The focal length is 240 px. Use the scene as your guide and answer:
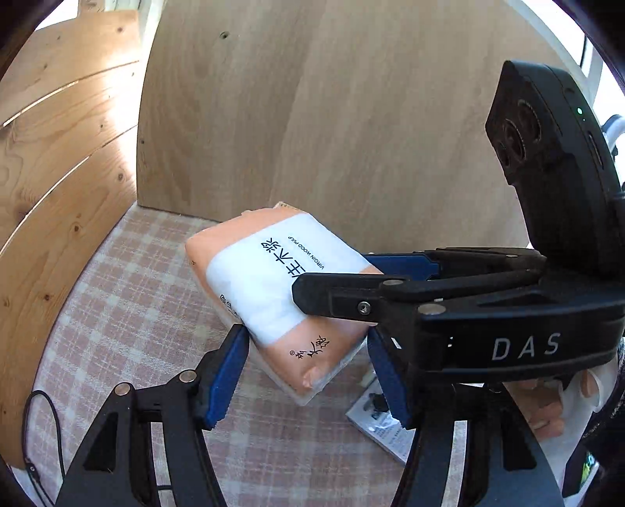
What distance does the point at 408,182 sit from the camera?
203 mm

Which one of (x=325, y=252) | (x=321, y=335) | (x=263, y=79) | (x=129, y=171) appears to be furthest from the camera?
(x=129, y=171)

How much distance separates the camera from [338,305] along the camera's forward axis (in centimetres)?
9.1

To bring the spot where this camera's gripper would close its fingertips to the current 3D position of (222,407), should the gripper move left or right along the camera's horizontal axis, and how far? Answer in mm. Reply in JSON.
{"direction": "left", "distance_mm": 31}

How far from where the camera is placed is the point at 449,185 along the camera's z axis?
0.654 feet

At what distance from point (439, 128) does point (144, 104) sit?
11.09 inches

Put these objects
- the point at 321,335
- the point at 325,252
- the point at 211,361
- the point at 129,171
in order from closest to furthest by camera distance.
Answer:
1. the point at 211,361
2. the point at 321,335
3. the point at 325,252
4. the point at 129,171

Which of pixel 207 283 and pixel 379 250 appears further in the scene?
pixel 379 250

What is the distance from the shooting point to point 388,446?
5.35 inches

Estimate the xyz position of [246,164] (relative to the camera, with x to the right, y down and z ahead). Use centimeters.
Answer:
(-5.6, -9.0, 19.8)

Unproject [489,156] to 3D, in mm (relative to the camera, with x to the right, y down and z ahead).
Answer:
(185, -111, 174)

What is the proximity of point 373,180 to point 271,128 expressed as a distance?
0.336 feet

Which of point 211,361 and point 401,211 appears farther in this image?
point 401,211

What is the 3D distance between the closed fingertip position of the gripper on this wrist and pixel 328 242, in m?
0.049

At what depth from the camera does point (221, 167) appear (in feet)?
0.654

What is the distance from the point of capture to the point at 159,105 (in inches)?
6.14

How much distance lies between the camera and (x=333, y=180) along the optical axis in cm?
20.7

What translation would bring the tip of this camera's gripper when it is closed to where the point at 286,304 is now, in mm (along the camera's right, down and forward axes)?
(-10, -16, -21)

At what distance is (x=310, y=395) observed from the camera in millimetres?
99

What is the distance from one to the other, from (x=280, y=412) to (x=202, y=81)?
274 millimetres

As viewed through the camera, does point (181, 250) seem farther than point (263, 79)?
Yes

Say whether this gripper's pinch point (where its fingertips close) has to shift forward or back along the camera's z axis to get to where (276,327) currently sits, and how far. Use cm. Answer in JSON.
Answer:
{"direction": "back", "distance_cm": 2.6}

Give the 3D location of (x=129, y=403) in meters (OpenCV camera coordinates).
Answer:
(-0.062, 0.048, 0.054)

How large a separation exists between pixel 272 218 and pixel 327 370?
8.8 centimetres

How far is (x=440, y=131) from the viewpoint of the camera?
16.9 cm

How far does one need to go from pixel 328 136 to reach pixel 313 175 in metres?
0.038

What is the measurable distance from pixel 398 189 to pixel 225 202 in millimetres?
167
